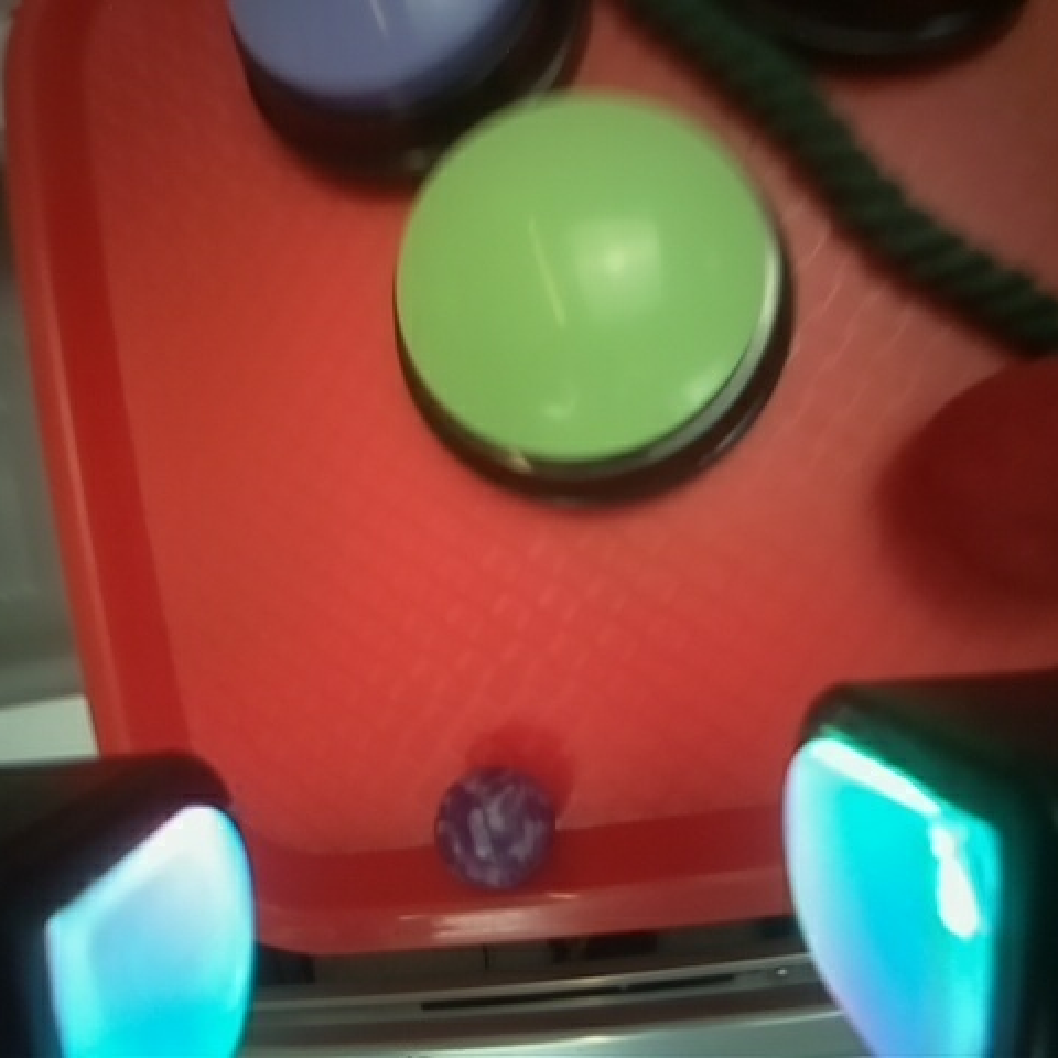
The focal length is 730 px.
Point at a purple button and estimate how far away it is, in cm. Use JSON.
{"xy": [344, 54], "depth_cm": 14.4}
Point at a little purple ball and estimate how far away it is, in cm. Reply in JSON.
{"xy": [497, 814], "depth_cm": 15.2}
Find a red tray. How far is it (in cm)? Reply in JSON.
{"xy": [316, 607], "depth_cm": 18.1}
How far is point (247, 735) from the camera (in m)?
0.185
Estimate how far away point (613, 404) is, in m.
0.132
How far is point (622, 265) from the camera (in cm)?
12.9
